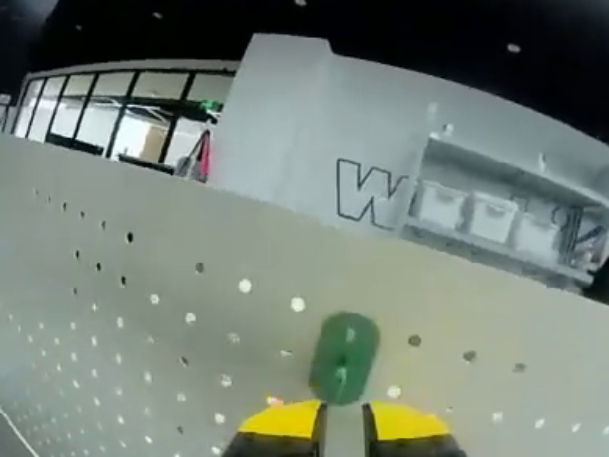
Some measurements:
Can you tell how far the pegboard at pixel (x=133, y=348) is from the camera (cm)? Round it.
17 centimetres
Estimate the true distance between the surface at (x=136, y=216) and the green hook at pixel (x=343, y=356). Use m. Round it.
0.13 metres
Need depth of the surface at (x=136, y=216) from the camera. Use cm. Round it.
16 centimetres
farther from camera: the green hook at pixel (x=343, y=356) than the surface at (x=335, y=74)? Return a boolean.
false
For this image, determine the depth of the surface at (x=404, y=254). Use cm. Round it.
13 centimetres
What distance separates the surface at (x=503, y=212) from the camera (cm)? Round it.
175 centimetres
